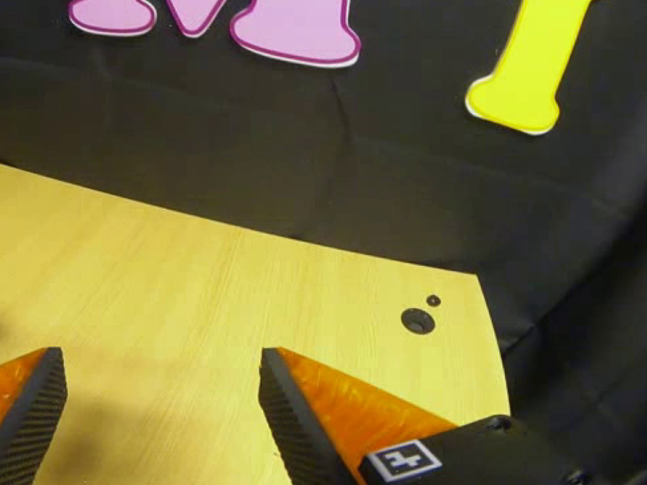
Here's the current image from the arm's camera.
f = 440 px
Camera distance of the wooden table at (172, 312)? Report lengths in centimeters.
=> 51.1 cm
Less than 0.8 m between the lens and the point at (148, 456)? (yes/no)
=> yes
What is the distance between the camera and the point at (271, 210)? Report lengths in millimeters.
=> 645 mm
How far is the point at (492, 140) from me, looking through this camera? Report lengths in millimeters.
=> 531 mm
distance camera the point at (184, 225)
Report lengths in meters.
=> 0.648 m
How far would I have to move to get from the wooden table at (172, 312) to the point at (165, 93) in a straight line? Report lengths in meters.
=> 0.322 m
